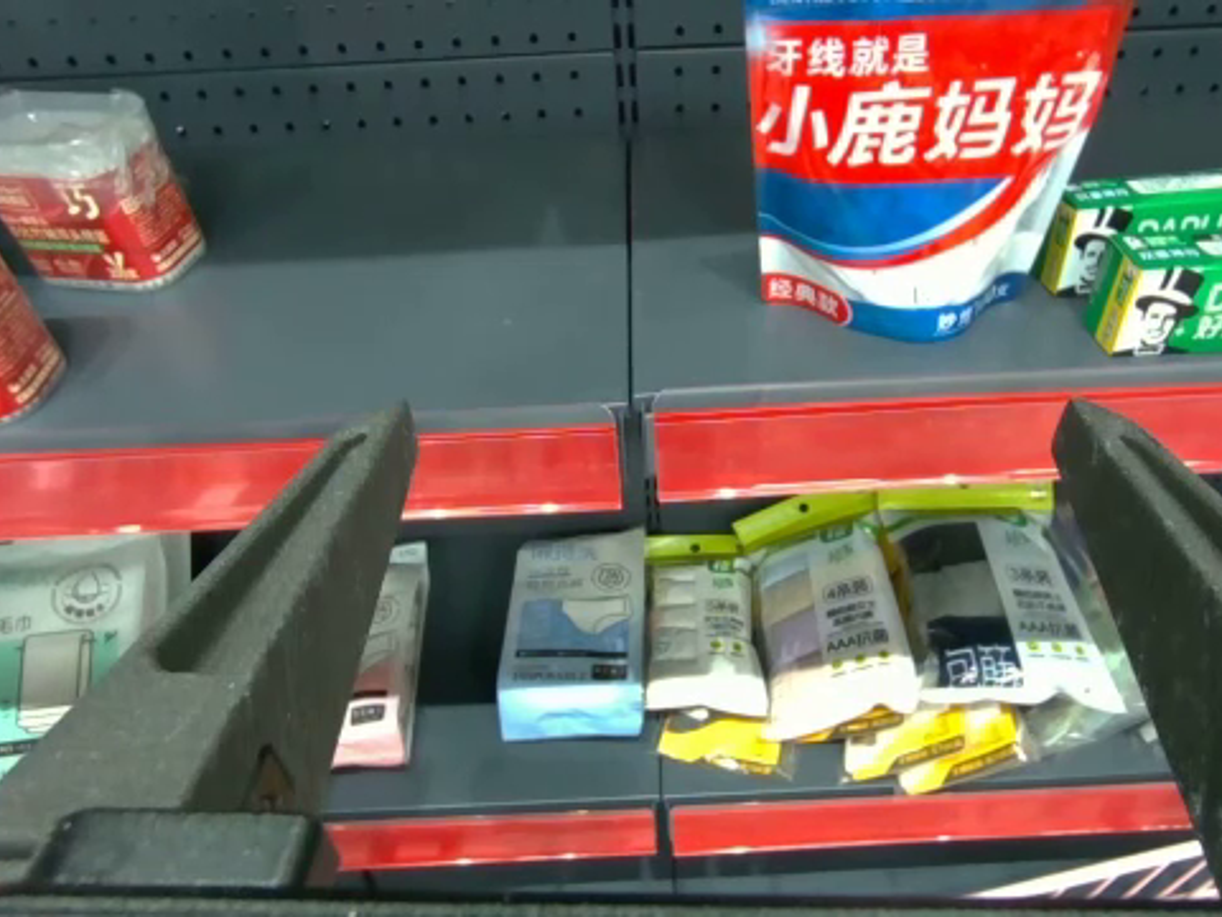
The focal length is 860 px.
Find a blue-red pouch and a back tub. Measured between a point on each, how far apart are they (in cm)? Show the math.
Blue-red pouch: pixel (938, 154), depth ≈ 34.0 cm
Back tub: pixel (75, 177), depth ≈ 40.9 cm
Gap across the image ≈ 39.1 cm
Depth gap = 40.9 - 34.0 = 6.9 cm
Distance = sqrt(gap across the image^2 + depth gap^2) = sqrt(39.1^2 + 6.9^2) = 39.7 cm
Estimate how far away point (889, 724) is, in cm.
65.7
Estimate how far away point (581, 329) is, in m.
0.415
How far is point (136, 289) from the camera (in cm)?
45.8
